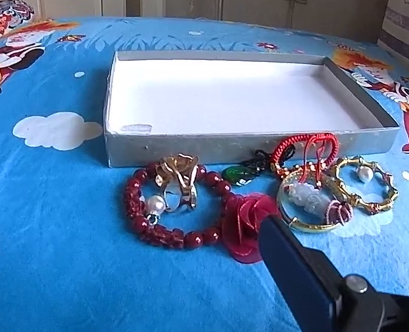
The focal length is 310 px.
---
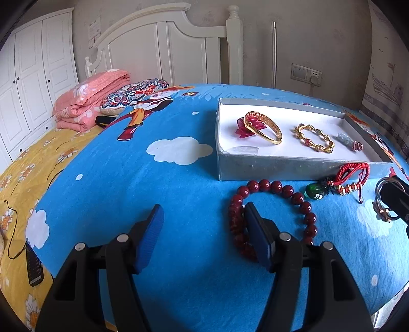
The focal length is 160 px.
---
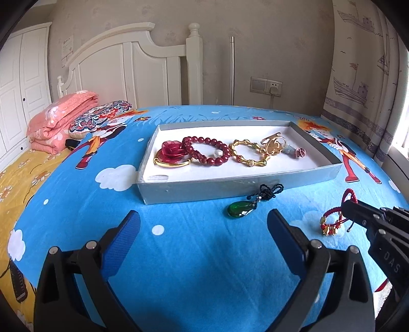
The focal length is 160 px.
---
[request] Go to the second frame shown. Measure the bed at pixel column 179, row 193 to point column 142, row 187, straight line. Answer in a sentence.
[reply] The distance is about 4.2 centimetres.
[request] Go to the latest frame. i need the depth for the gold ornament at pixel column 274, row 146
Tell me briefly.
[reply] About 25.1 centimetres.
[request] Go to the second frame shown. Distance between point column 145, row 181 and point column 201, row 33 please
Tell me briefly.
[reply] About 88.5 centimetres.
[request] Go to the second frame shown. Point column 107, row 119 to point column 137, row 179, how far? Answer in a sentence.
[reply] They're about 63.1 centimetres apart.
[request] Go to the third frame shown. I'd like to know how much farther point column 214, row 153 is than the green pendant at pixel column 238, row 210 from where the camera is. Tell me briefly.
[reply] Approximately 9.6 centimetres.
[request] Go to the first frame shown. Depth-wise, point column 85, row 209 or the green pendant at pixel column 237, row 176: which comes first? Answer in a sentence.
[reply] Point column 85, row 209 is the nearer one.
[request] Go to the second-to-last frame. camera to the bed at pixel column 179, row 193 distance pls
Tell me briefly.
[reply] 14.7 centimetres, roughly.
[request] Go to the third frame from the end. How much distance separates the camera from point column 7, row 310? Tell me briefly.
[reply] Looks like 14.1 centimetres.
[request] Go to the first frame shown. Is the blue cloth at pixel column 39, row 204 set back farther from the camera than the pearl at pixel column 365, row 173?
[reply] No.
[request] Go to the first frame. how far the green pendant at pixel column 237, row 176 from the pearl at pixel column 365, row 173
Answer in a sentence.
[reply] The distance is about 12.5 centimetres.
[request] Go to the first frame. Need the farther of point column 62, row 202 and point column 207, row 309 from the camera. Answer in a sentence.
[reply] Point column 62, row 202 is further away.
